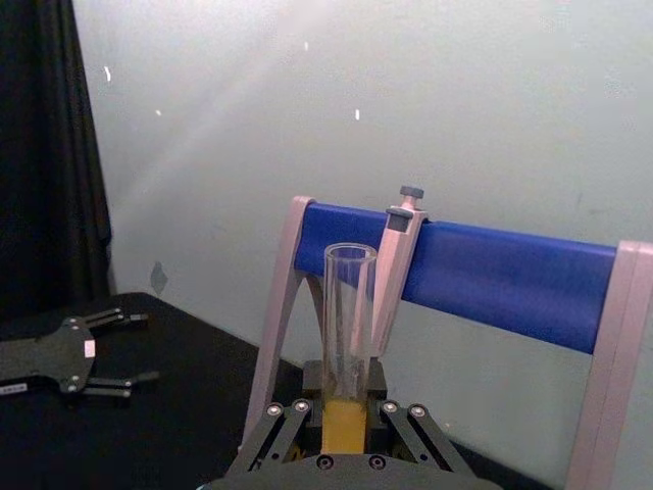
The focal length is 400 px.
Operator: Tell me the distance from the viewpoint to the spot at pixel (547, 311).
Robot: Approx. 26.1 cm
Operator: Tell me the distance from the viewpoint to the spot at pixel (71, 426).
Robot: Approx. 45.7 cm
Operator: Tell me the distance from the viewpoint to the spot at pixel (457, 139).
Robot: Approx. 40.4 cm
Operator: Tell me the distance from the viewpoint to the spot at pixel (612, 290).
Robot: Approx. 23.7 cm
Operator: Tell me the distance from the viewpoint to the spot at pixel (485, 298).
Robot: Approx. 28.7 cm
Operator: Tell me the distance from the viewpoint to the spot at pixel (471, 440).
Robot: Approx. 44.8 cm
